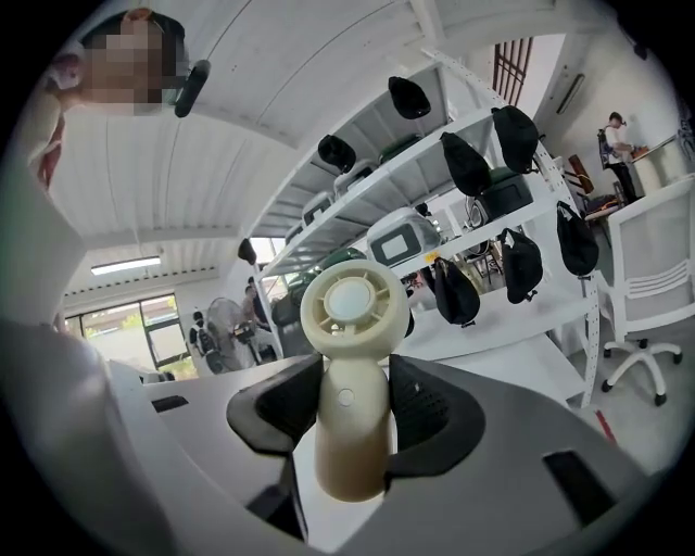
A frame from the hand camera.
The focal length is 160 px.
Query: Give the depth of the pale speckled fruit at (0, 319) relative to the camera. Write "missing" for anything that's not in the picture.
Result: missing
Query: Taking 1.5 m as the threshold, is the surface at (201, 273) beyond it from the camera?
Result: Yes.
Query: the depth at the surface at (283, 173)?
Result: 1.79 m.
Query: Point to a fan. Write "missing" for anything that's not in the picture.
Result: (354, 316)
